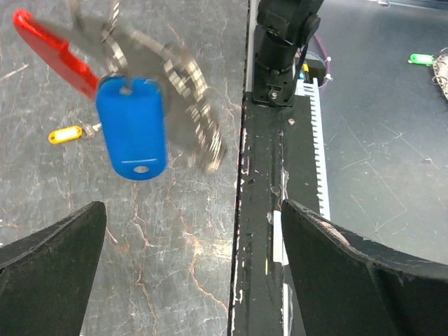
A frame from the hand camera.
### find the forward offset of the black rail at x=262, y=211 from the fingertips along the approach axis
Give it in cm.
13.8cm.

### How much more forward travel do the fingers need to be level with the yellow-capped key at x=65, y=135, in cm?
23.9cm.

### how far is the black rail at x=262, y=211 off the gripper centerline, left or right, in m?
0.094m right.

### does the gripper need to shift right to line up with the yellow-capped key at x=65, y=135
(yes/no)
No.

